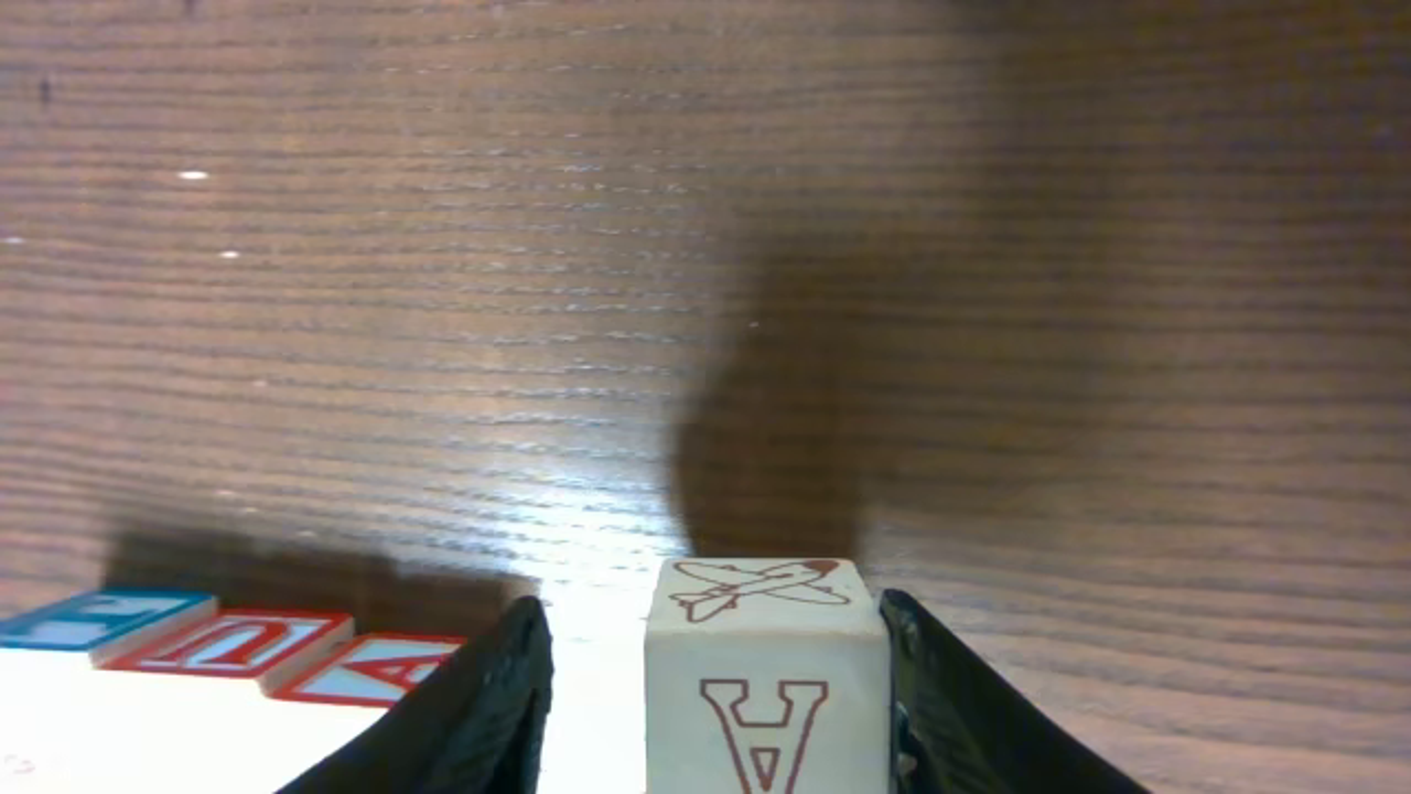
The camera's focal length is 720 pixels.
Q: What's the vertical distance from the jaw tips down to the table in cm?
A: 3.8 centimeters.
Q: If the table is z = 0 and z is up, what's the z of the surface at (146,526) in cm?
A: 0.0 centimeters.
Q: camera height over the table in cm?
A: 13.1 centimeters.
